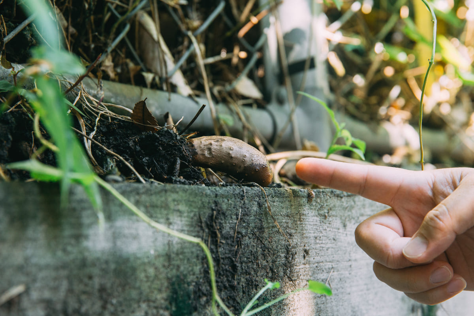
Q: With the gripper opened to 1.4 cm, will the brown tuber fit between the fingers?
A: no
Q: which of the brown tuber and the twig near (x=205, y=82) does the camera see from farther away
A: the twig
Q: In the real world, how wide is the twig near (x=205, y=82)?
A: about 0.5 cm
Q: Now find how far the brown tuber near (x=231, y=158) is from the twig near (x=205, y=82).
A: about 13.2 cm
